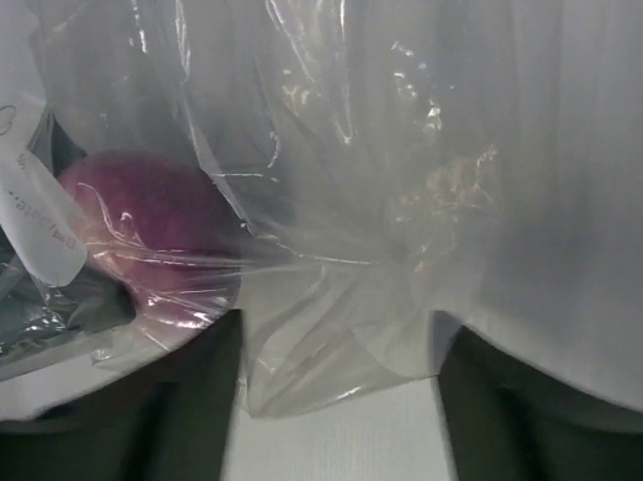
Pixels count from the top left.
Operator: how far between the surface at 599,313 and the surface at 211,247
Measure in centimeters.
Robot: About 11.7 centimeters, straight-line.
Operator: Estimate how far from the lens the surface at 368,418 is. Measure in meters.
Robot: Maybe 0.194 meters.
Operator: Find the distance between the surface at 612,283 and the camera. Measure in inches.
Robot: Close to 5.1 inches.
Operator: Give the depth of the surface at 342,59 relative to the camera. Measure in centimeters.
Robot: Estimated at 17.1 centimeters.
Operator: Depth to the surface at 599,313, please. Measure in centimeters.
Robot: It's roughly 13.4 centimeters from the lens.
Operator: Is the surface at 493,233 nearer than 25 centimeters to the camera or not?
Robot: yes
